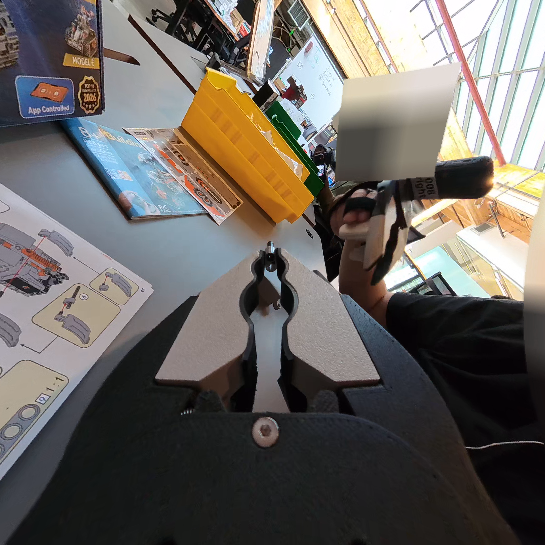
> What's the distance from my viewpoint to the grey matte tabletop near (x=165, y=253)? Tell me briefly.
Close to 23.3 cm.
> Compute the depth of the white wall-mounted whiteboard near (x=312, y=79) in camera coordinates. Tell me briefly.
Estimated at 311.4 cm.
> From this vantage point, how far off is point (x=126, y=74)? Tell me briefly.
Looks like 37.2 cm.
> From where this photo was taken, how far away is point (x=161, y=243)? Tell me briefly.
Around 23.7 cm.
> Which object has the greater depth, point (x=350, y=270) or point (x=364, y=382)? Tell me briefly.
I'd go with point (x=350, y=270).
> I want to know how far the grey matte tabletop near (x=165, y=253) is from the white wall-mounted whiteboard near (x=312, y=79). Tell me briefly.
roughly 393.8 cm
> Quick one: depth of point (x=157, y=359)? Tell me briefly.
The depth is 7.0 cm.
